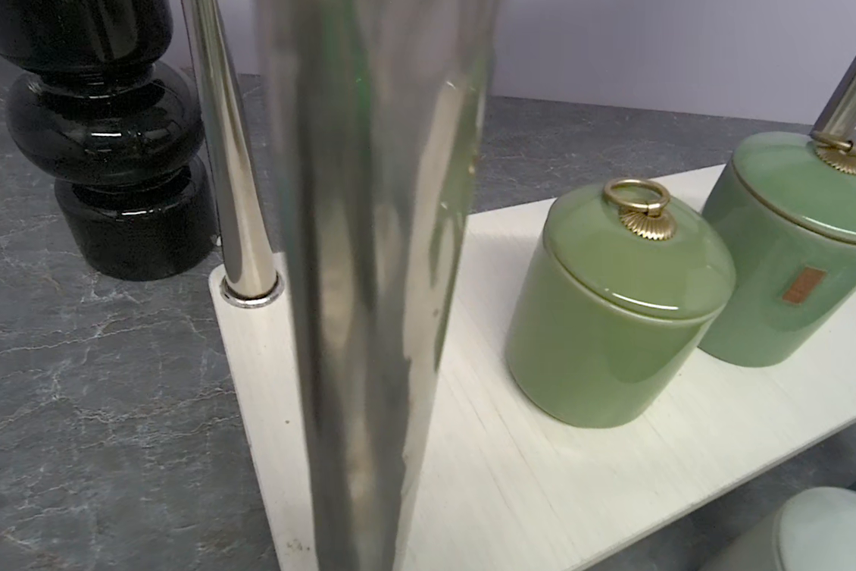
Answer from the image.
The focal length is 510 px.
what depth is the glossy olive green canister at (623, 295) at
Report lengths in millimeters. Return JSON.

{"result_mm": 180}

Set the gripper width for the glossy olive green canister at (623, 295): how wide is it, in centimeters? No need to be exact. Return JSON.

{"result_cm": 7}

